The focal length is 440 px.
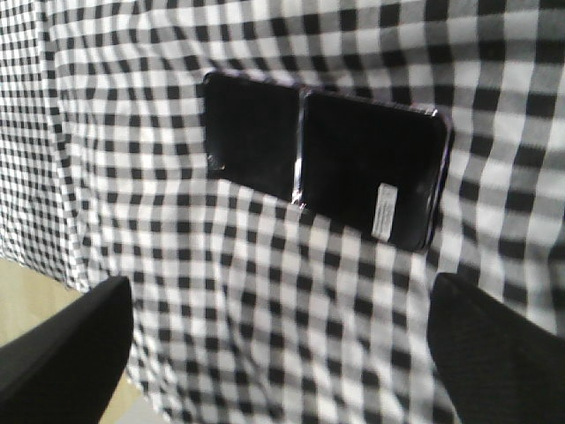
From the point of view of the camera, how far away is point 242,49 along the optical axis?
0.818ft

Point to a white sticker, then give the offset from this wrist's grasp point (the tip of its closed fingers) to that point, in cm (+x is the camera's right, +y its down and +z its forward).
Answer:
[384,211], offset (5.4, -2.4, 11.1)

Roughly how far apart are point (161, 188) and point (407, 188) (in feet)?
0.61

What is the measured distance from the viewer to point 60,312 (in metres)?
0.09

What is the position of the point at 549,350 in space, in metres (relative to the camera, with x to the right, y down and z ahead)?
(0.048, 0.027, 0.079)

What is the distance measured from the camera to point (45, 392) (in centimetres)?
7.5

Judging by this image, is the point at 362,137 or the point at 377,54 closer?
the point at 377,54

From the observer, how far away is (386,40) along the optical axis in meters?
0.20

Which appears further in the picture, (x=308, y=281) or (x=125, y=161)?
(x=125, y=161)

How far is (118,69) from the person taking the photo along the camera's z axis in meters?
0.32

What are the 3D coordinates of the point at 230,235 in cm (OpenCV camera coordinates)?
(-3.5, 2.5, 29.9)

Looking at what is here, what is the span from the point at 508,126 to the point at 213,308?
0.705 ft

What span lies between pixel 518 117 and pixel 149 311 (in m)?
0.28

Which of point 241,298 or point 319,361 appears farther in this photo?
point 241,298

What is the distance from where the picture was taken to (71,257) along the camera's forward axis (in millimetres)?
564

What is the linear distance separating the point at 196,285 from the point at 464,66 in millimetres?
221

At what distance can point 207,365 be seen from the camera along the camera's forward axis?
0.31 meters

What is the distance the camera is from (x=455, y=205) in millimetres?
204
